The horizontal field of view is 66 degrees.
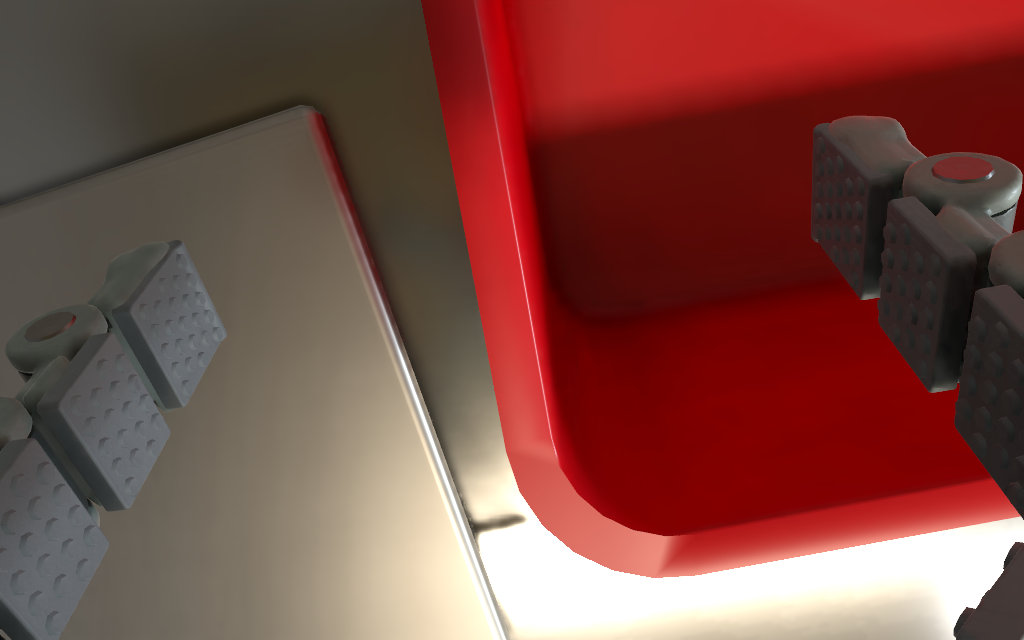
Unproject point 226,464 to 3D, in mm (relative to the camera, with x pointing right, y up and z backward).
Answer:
(-121, -61, -336)

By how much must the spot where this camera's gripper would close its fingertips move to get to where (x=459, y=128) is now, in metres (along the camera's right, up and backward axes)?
(-0.008, 0.024, -0.013)

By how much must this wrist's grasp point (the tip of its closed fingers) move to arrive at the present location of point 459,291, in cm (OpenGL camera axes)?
(-2.0, -0.3, -19.1)

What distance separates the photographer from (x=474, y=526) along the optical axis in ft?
1.18

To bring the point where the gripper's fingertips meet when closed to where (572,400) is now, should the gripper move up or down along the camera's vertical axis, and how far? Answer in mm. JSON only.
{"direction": "down", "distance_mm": 39}

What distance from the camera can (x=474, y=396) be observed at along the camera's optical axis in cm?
34.9

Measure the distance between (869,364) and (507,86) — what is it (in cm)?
14.4

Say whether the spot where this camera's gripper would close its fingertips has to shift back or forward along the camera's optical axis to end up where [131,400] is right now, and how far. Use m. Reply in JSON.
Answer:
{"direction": "back", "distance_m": 0.023}

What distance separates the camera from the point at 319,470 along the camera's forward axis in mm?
338

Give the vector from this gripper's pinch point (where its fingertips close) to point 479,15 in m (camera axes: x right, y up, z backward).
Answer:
(-0.004, 0.046, -0.010)

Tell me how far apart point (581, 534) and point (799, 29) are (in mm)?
241

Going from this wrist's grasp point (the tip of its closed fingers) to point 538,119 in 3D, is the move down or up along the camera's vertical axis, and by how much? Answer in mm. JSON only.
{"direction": "up", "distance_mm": 67}

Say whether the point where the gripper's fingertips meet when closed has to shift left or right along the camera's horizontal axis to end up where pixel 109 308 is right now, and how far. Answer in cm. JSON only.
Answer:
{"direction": "left", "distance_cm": 6.3}

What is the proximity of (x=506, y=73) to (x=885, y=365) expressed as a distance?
5.92 inches

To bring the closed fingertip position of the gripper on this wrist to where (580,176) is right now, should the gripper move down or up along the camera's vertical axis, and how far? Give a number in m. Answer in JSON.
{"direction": "up", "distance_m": 0.044}

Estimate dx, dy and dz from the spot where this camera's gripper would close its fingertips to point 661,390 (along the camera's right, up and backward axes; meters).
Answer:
(0.052, -0.039, -0.113)

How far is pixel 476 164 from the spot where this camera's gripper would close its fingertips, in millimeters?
23

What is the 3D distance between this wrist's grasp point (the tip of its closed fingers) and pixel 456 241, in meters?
0.19

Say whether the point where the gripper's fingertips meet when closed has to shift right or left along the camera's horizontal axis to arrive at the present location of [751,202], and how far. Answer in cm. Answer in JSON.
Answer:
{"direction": "right", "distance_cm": 10.4}

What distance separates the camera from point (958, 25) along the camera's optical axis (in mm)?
324
